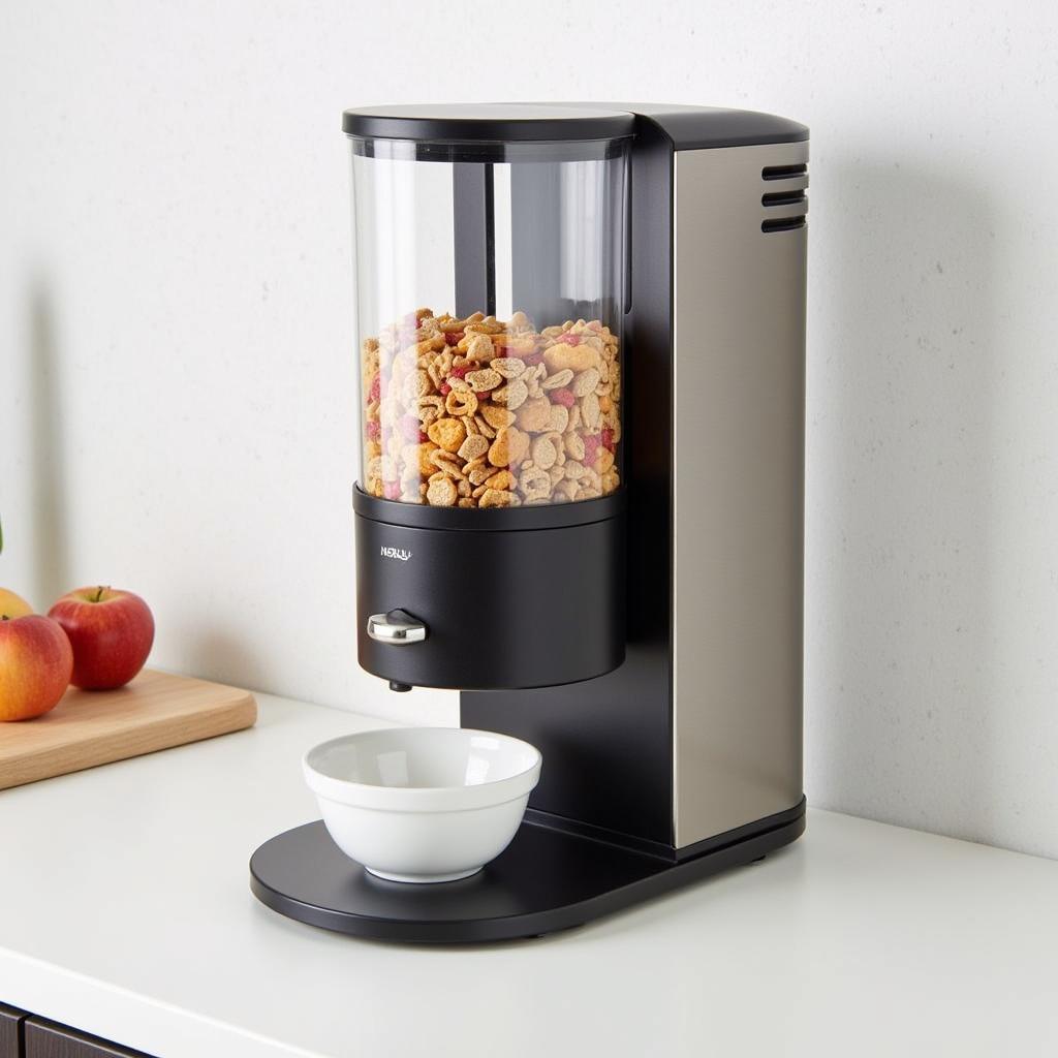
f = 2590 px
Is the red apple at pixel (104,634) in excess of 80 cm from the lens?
Yes

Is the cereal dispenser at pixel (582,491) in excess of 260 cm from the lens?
No

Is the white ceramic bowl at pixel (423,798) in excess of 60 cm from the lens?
Yes

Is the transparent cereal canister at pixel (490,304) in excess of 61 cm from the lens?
Yes

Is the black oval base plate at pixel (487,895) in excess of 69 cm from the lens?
Yes

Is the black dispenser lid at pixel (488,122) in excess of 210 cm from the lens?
No

